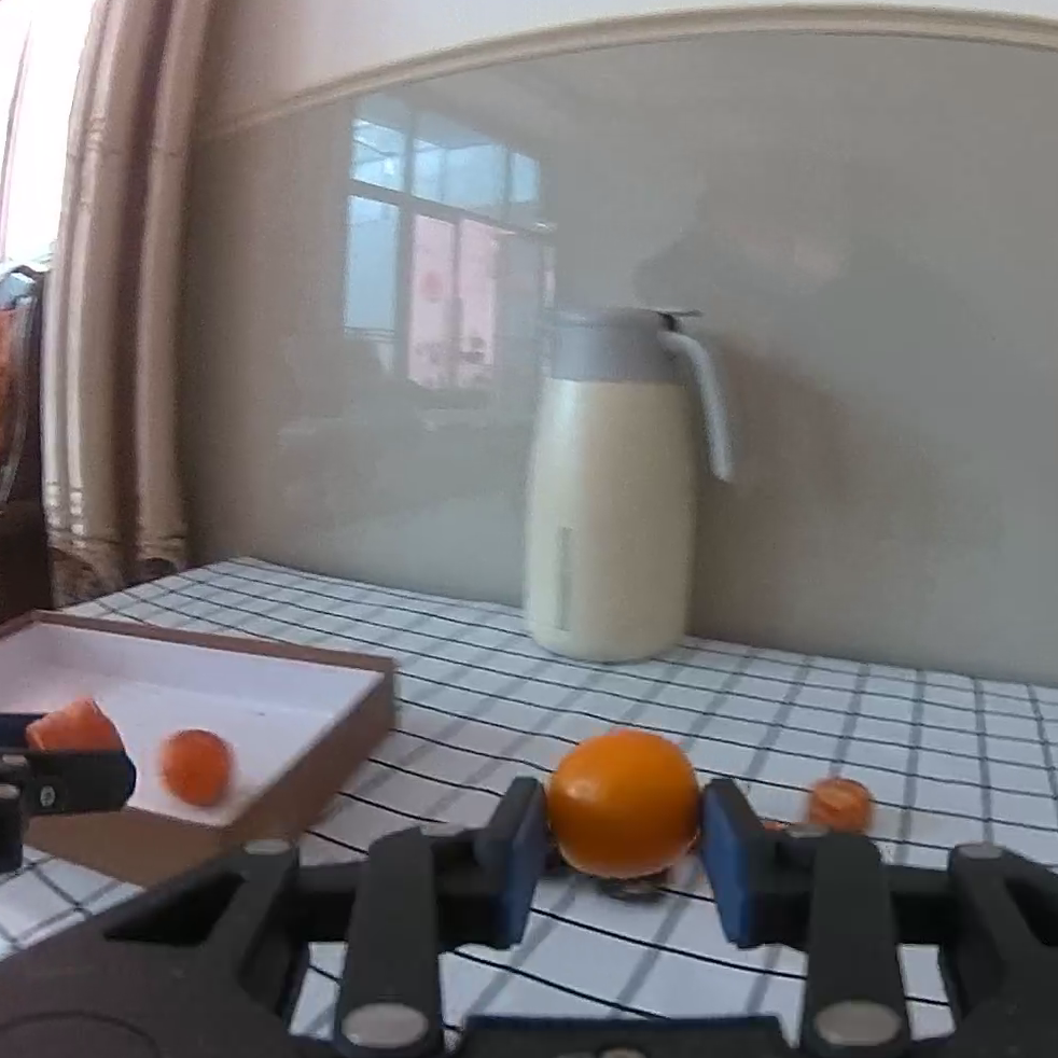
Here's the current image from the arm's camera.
Prompt: Tell me whether the round orange seen at (192, 756) has to head closer to the camera or farther from the camera to reach the cream thermos jug seen at (611, 503).
1: closer
2: farther
Response: 2: farther

Prompt: If you use the cream thermos jug seen at (611, 503) as a reference, is the round orange seen at (192, 756) on the left or the right in the photo?
1: left
2: right
Response: 1: left

Prompt: From this view, does the cream thermos jug seen at (611, 503) appear narrower than 50 mm?
1: Yes
2: No
Response: 2: No

Prompt: Should the round orange seen at (192, 756) go down or up in the frame in order to reach the cream thermos jug seen at (611, 503)?
1: down
2: up
Response: 2: up

